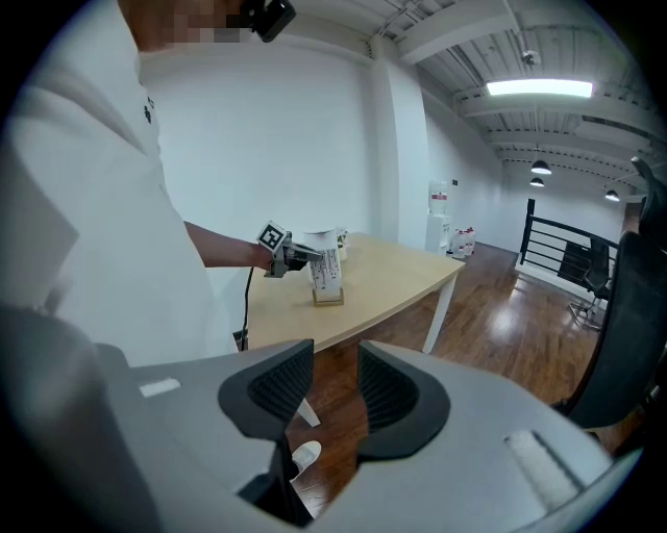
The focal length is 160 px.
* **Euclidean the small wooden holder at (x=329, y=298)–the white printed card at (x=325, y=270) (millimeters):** 98
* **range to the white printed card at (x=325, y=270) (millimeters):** 460
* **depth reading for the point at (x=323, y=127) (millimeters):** 1022
